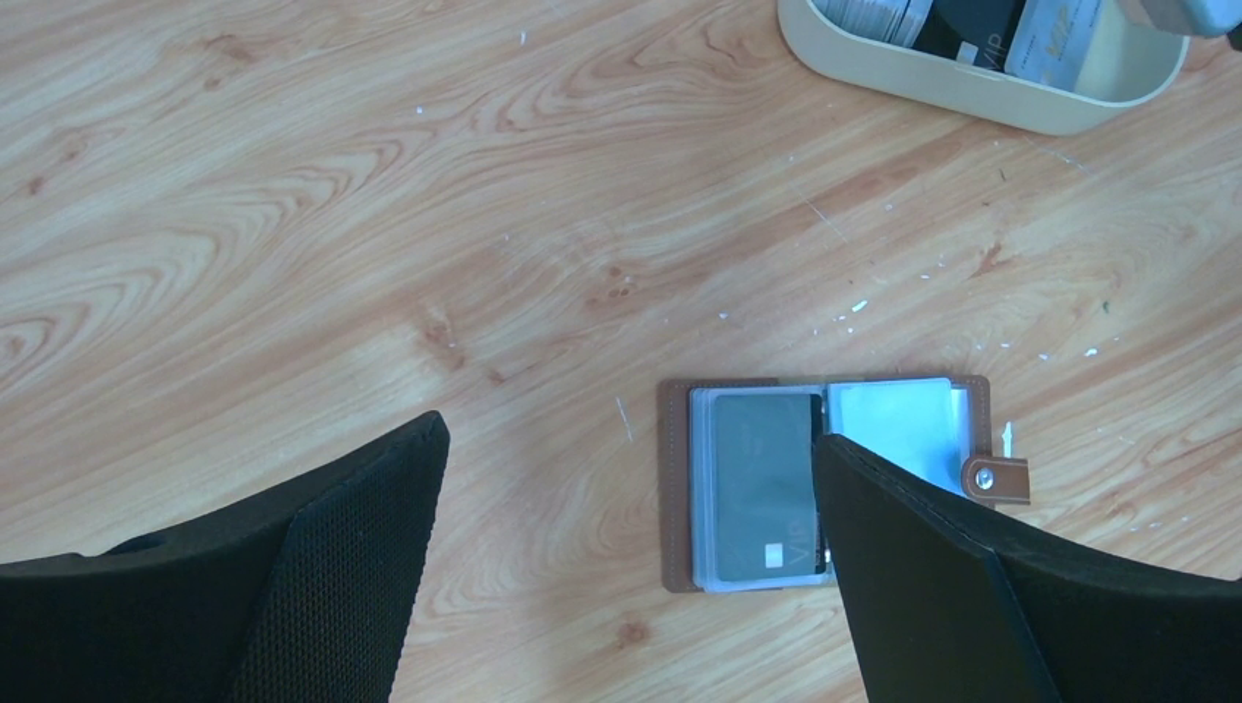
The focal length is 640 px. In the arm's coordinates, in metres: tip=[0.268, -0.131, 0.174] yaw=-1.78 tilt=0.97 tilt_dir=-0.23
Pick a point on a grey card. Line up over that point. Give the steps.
Grey card: at (765, 432)
Where the gripper would land: (619, 428)
Gap right in the image: about 0.067 m
Gap up in the image: about 0.000 m
Image right, in the arm's axes = (cos(yaw), sin(yaw)) = (cos(-1.78), sin(-1.78)) = (-0.208, -0.978)
Image up, in the arm's axes = (-sin(yaw), cos(yaw)) = (0.978, -0.208)
Move = gap right * image right + gap up * image up = 0.067 * (-0.208, -0.978) + 0.000 * (0.978, -0.208) = (-0.014, -0.066) m
New position = tip + move = (0.268, -0.131) + (-0.014, -0.066) = (0.254, -0.197) m
Distance to move = sqrt((-0.014)^2 + (-0.066)^2) = 0.067 m
Lined up before moving (within 0.02 m)? 0.067 >= 0.02, so no
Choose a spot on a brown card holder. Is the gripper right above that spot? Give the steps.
Brown card holder: at (1002, 486)
Where the gripper would land: (619, 428)
Gap right in the image: about 0.175 m
Gap up in the image: about -0.023 m
Image right, in the arm's axes = (cos(yaw), sin(yaw)) = (cos(-1.78), sin(-1.78)) = (-0.208, -0.978)
Image up, in the arm's axes = (-sin(yaw), cos(yaw)) = (0.978, -0.208)
Move = gap right * image right + gap up * image up = 0.175 * (-0.208, -0.978) + (-0.023) * (0.978, -0.208) = (-0.059, -0.166) m
New position = tip + move = (0.268, -0.131) + (-0.059, -0.166) = (0.209, -0.297) m
Distance to move = sqrt((-0.059)^2 + (-0.166)^2) = 0.176 m
Lined up (within 0.02 m)? 0.176 >= 0.02, so no
